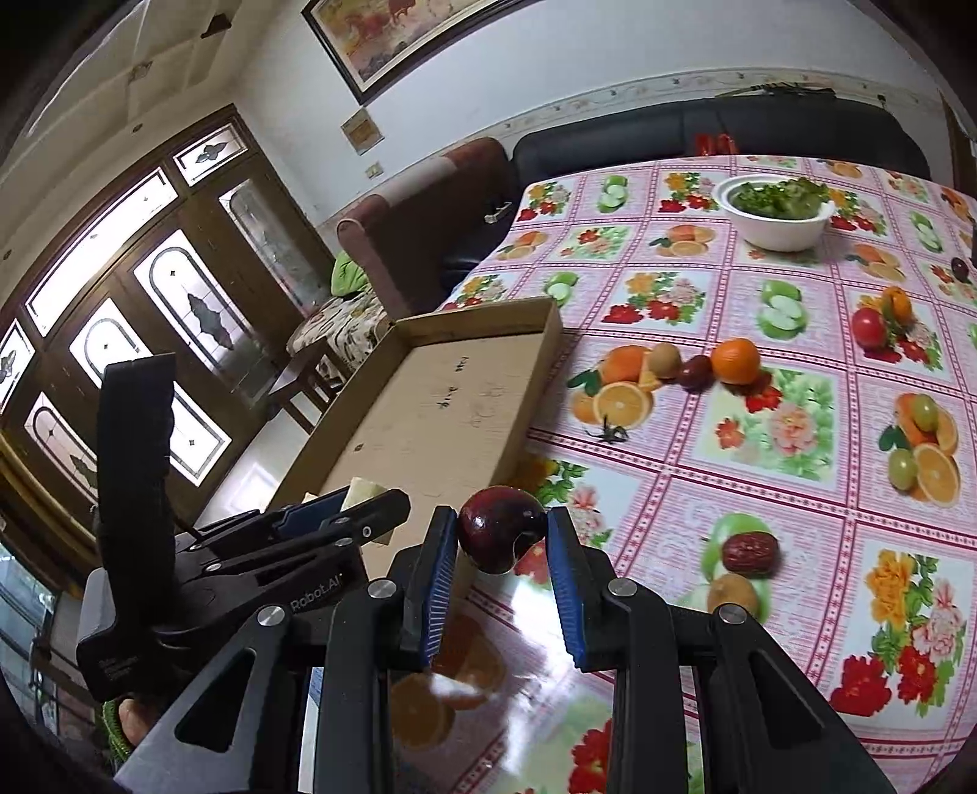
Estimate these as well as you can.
(1) Can you estimate how wide the dark plum actually is in m?
Solution: 0.029
(2) Checking: how far is the dark plum from my camera right now in m?
Solution: 0.116
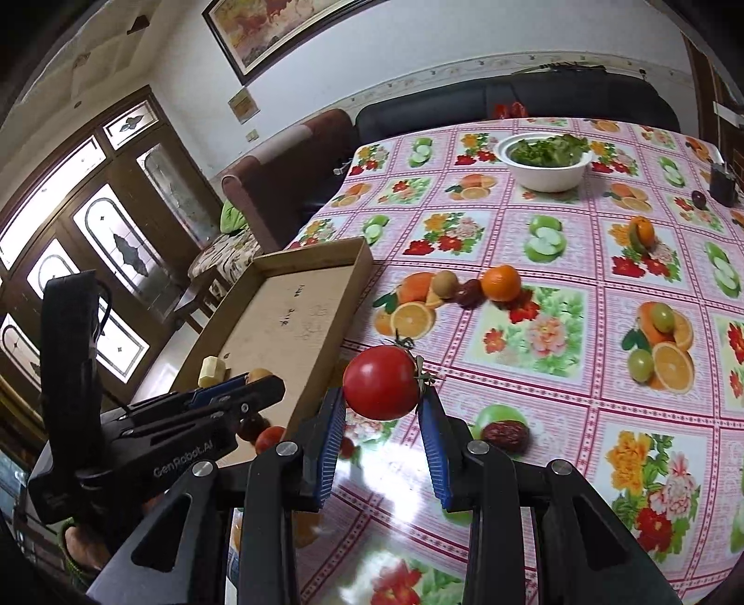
(3) Checking: how far is the dark plum from my camera right now in m?
Solution: 0.248
